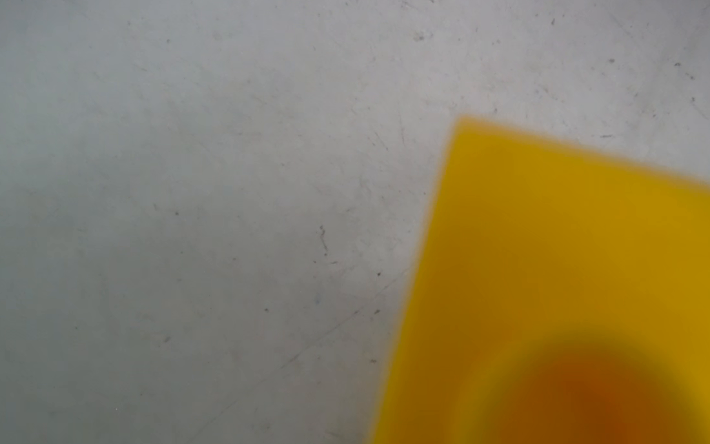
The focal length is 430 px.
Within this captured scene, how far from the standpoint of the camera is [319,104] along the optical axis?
0.424 feet

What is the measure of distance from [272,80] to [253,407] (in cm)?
8.2

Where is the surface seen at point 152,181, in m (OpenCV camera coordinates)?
(-0.050, -0.010, 0.124)

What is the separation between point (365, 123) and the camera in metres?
0.13

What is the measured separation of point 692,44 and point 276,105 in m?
0.14

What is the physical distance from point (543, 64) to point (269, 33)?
3.31 inches

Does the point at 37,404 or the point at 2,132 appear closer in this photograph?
the point at 37,404

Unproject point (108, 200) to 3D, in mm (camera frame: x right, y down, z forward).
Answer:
(-59, -5, 123)

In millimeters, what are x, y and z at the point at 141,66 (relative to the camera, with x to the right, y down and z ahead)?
(-57, -40, 136)

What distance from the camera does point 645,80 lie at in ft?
0.41

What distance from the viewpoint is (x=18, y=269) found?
11.8cm

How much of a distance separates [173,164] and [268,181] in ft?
0.08

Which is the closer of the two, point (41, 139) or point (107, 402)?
point (107, 402)

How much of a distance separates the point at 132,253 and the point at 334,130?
5.8 cm

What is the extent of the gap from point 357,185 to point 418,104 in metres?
0.03

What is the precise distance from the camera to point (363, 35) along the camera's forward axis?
137 millimetres

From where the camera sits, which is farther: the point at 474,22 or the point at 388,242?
the point at 474,22

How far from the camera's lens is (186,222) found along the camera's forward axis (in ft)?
0.39

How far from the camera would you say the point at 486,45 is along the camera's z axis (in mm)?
133

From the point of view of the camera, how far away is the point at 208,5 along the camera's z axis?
0.468 feet

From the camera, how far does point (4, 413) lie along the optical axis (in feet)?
0.35
